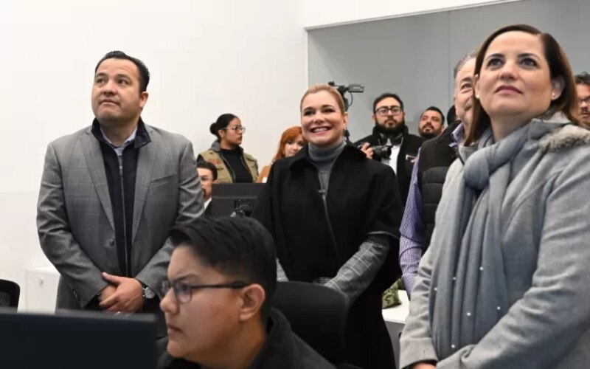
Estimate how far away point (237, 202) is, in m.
3.145
